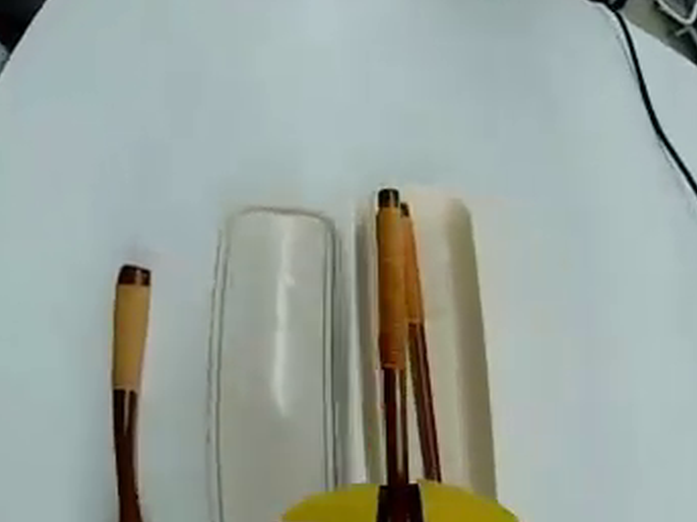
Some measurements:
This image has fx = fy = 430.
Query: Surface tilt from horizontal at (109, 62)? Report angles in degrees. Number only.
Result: 0
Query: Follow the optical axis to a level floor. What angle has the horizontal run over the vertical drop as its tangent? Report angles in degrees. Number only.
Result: 24
